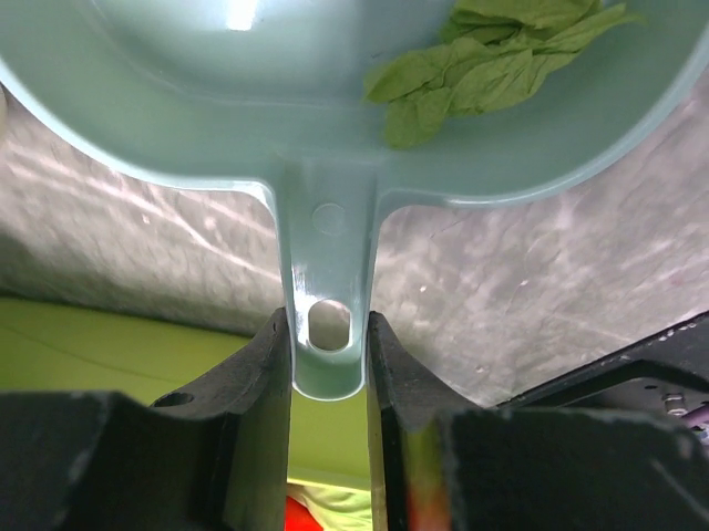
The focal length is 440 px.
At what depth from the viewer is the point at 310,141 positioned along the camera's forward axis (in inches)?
4.27

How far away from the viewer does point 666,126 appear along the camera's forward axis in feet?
0.39

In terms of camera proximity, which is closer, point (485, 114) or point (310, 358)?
point (485, 114)

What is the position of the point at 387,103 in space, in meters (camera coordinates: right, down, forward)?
(0.010, -0.046, 0.121)

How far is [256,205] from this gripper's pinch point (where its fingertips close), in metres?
0.06

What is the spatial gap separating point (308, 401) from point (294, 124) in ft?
0.55

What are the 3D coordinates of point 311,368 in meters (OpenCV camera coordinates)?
(-0.013, 0.033, 0.141)

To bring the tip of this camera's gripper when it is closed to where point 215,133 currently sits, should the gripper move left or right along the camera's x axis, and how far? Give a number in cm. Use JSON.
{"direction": "left", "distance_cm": 2.9}

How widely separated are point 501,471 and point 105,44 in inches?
5.09

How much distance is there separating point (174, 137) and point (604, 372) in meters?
0.26

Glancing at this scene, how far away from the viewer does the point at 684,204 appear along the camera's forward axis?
14.1 cm

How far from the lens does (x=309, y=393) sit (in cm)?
14.2

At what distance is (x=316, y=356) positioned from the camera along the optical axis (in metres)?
0.14

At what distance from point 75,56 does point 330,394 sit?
0.12 m

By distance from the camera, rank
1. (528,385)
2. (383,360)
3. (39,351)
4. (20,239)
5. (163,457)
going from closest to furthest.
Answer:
(163,457), (383,360), (20,239), (39,351), (528,385)

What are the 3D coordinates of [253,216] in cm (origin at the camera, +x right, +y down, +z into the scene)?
(-4.0, -2.1, 17.4)

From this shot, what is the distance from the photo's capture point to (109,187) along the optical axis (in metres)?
0.17

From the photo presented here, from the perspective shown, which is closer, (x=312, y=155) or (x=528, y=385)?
(x=312, y=155)

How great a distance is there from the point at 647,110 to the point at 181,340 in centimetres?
24.1

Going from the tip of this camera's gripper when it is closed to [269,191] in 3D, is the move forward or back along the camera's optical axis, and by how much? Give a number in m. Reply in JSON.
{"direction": "back", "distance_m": 0.048}

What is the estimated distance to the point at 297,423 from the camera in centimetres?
22.8

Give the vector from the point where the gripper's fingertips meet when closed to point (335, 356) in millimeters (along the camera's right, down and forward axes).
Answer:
(0, 11, -8)

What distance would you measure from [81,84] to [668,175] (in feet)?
0.54

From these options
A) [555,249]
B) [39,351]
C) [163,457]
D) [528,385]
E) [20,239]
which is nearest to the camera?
[163,457]

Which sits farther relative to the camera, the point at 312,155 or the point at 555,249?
the point at 555,249

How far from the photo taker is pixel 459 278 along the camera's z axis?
0.630 ft

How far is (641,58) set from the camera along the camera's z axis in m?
0.09
